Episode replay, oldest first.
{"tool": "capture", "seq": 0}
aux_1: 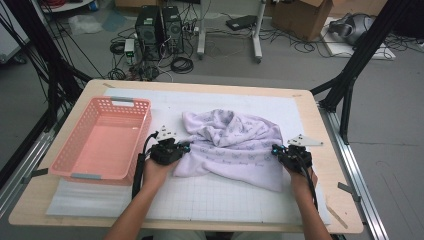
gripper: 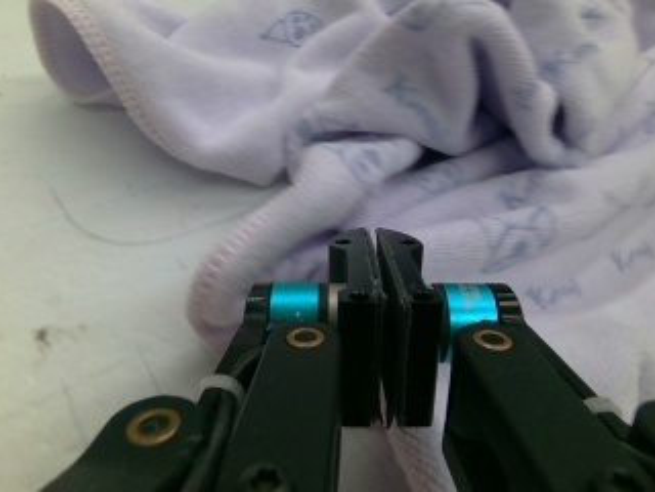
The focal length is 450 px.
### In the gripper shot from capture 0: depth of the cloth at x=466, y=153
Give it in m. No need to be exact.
0.17 meters.

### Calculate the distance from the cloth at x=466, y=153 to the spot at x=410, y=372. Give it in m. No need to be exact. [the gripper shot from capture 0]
0.11 meters.

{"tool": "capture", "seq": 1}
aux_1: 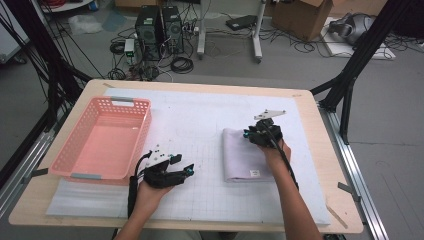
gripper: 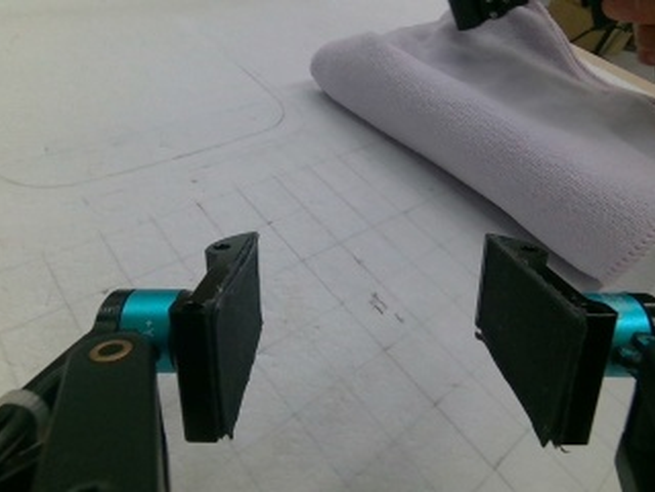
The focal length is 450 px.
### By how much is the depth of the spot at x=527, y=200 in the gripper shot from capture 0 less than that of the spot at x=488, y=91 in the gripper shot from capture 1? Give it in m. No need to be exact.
0.07 meters.

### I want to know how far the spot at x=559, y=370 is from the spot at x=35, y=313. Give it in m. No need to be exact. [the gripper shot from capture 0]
0.13 meters.

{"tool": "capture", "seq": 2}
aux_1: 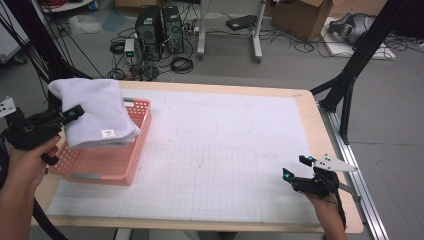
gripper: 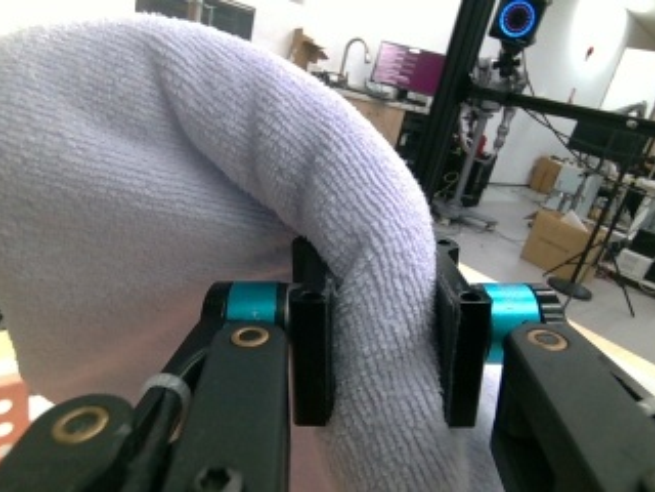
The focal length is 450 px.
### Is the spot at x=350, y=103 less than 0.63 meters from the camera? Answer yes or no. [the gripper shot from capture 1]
Yes.

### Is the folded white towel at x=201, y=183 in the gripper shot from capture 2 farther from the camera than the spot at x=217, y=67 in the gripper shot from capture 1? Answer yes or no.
No.

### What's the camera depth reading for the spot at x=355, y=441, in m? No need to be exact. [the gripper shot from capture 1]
0.13 meters.

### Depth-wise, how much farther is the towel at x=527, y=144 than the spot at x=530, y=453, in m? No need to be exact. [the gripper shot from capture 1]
0.06 meters.

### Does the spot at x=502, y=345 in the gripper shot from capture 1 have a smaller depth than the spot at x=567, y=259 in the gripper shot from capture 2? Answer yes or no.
Yes.

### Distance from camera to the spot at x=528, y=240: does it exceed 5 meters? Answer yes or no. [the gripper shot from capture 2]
No.

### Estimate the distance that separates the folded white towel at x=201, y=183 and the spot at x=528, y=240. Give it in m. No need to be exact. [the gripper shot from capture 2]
3.39 meters.

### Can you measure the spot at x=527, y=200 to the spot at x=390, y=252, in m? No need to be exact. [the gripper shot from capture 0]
0.09 meters.

